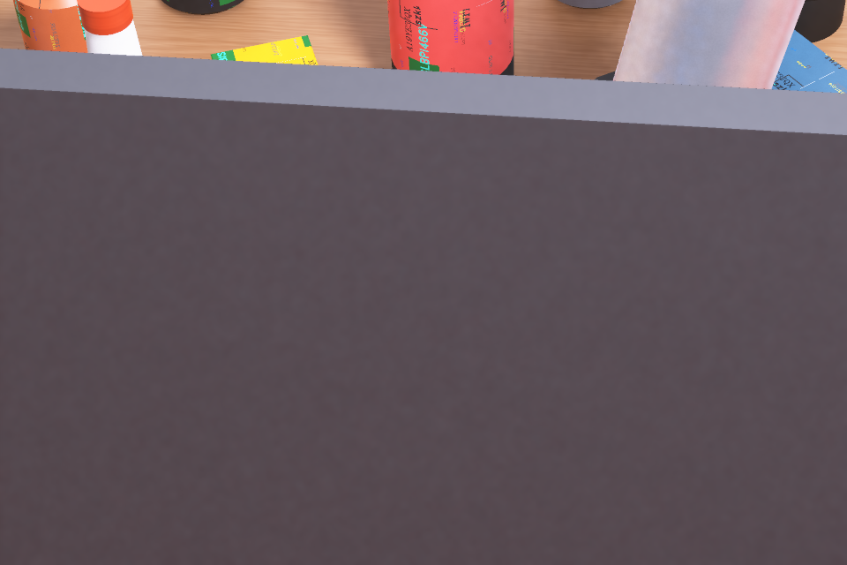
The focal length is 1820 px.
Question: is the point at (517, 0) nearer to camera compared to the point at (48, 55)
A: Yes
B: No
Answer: B

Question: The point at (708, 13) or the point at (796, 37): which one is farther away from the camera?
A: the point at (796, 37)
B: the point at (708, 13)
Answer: A

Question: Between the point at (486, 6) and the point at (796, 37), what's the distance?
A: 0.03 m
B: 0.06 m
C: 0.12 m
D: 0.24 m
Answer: D

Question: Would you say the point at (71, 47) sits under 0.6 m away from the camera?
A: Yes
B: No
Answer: B

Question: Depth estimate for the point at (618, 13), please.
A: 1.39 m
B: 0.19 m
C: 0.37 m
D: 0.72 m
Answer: A

